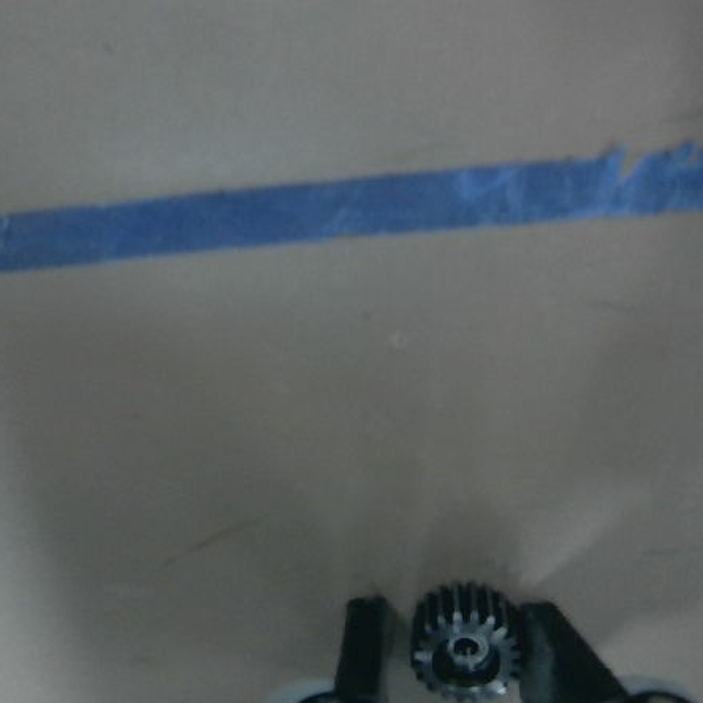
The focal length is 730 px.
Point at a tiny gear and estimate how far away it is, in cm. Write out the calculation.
Pixel: (464, 648)
Opposite edges: (412, 647), (518, 638)
Size in pixels = sqrt((518 - 412)^2 + (647 - 638)^2) = 106 px
True size ≈ 2.1 cm
Distance from the camera = focal length * true size / size in pixels = 730 * 2.1 / 106 = 14.5 cm
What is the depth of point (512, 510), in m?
0.144
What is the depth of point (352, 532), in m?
0.147
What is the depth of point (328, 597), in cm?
15.3
